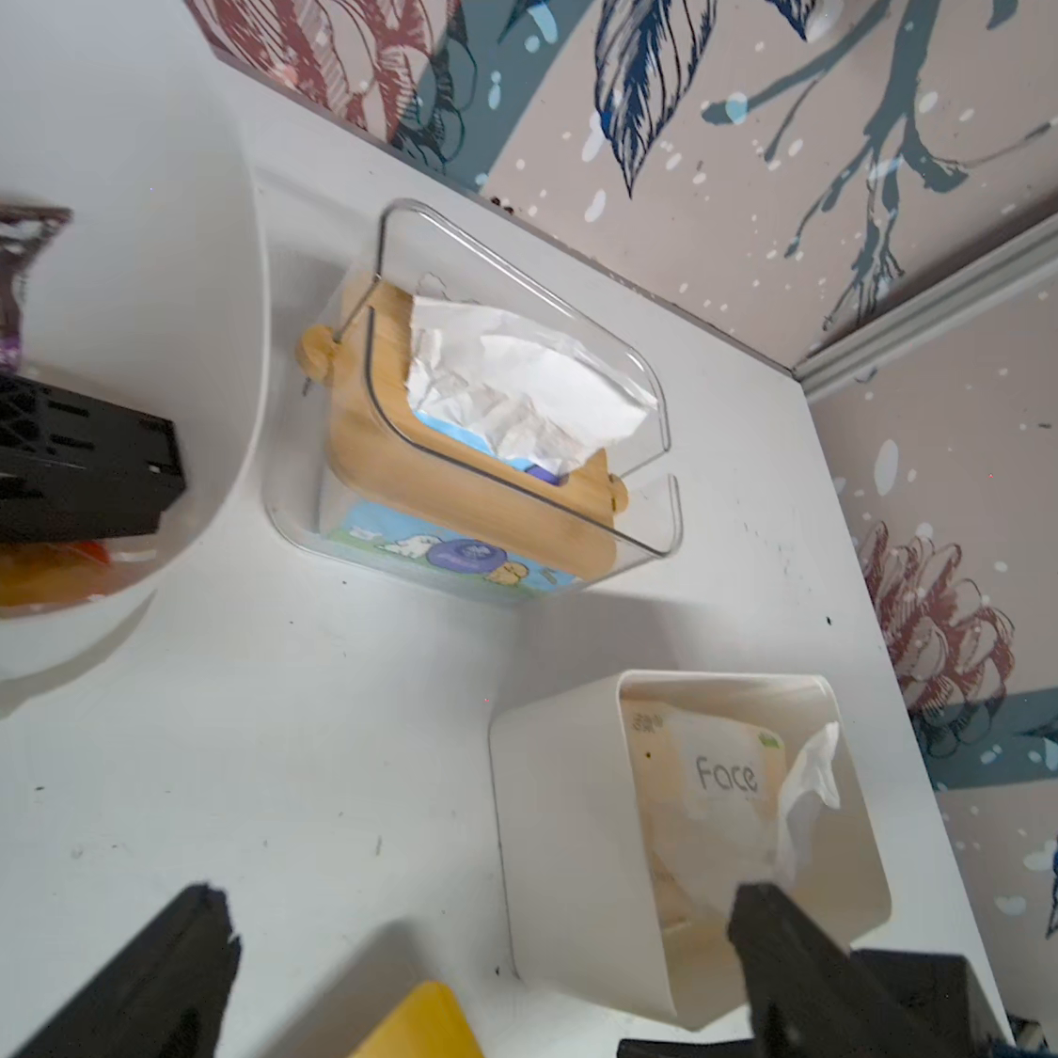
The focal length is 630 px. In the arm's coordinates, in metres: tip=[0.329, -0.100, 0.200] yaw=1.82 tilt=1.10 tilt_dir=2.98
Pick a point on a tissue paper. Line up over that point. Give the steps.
Tissue paper: pixel (506, 378)
Where the gripper would land: (161, 909)
Offset right in the picture ~ 0.075 m
Offset up in the picture ~ 0.198 m
Picture right, in the arm's axes = (cos(yaw), sin(yaw)) = (cos(1.82), sin(1.82)) = (-0.247, 0.969)
Picture up, in the arm's axes = (-sin(yaw), cos(yaw)) = (-0.969, -0.247)
Move = offset right * picture right + offset up * picture up = 0.075 * (-0.247, 0.969) + 0.198 * (-0.969, -0.247) = (-0.210, 0.024) m
New position = tip + move = (0.329, -0.100) + (-0.210, 0.024) = (0.119, -0.076) m
Length of the move = sqrt((-0.210)**2 + 0.024**2) = 0.211 m
Lined up before moving (within 0.02 m)? 0.211 >= 0.02, so no
